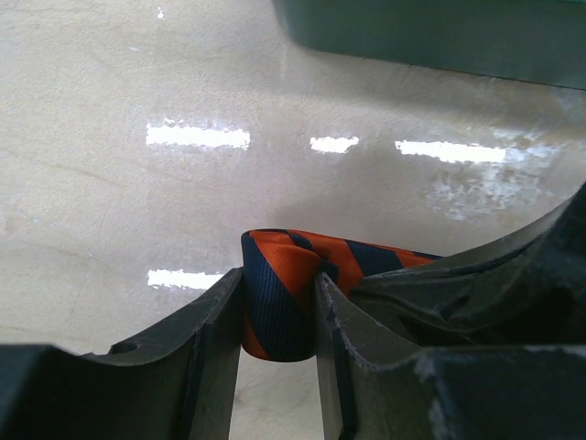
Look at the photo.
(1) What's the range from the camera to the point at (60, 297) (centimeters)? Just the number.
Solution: 19.1
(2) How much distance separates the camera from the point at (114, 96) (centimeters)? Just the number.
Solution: 18.3
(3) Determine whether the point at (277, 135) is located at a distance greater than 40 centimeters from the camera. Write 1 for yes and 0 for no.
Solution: 0
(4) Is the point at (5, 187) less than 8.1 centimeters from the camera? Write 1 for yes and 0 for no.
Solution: 0
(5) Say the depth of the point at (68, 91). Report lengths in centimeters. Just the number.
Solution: 18.4
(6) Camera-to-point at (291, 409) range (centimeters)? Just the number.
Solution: 19.3
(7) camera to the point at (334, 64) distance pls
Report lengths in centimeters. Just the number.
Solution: 18.0
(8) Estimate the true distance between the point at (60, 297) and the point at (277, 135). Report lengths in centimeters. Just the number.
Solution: 14.6
